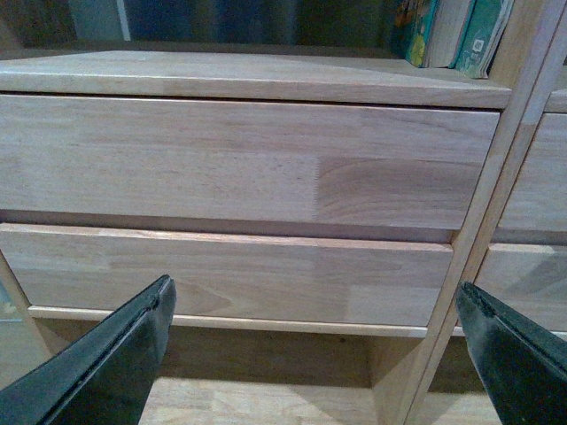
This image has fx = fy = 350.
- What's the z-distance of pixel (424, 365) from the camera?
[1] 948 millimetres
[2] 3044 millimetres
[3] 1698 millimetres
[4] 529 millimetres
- 4
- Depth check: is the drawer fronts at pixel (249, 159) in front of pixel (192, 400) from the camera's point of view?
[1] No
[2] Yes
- 2
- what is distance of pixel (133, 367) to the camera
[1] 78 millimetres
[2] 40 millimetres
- 1
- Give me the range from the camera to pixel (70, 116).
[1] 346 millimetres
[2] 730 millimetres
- 1
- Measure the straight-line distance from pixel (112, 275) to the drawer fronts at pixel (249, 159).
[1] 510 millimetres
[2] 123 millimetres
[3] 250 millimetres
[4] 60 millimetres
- 3
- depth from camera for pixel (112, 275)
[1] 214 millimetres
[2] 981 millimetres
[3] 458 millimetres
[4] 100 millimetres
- 3
